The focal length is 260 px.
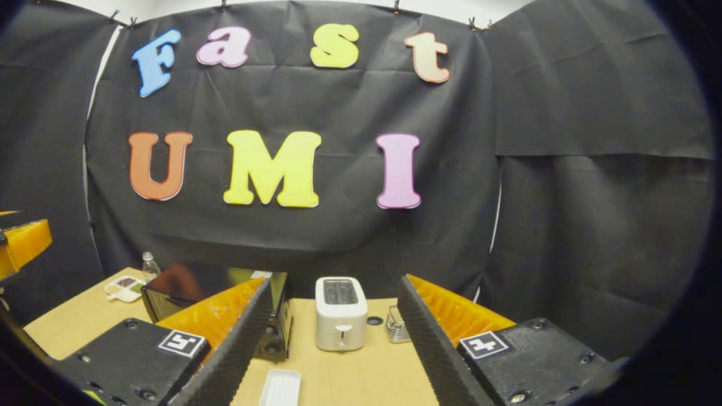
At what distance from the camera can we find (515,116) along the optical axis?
2.597 ft

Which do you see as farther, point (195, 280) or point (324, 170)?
point (324, 170)

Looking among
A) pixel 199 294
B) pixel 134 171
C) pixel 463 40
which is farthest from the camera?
pixel 463 40

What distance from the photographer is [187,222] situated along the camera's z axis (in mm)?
793

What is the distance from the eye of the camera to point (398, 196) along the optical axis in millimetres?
917

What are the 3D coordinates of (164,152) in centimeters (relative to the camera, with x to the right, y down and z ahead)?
(-74.5, -20.6, 74.2)

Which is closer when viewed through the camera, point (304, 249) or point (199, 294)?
point (199, 294)

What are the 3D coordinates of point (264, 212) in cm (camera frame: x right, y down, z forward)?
(-34.5, 4.3, 87.0)

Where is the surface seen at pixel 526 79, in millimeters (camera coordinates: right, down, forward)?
(638, -485, 693)

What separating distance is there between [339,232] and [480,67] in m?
0.993

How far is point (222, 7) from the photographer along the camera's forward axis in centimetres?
70.7

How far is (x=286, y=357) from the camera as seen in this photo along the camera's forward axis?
0.517 meters

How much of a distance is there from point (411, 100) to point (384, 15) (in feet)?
1.669

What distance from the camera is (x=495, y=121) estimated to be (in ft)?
2.981

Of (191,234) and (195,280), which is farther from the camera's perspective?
(191,234)

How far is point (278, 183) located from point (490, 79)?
3.326 feet

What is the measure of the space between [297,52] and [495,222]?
1.119 metres

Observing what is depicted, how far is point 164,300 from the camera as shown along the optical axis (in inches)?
15.73

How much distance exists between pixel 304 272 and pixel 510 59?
4.129ft

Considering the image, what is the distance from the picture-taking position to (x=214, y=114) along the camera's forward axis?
79.7cm

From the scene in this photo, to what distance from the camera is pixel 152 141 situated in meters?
0.720

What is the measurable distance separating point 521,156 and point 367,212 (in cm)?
62.9

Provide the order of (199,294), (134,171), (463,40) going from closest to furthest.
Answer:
1. (199,294)
2. (134,171)
3. (463,40)
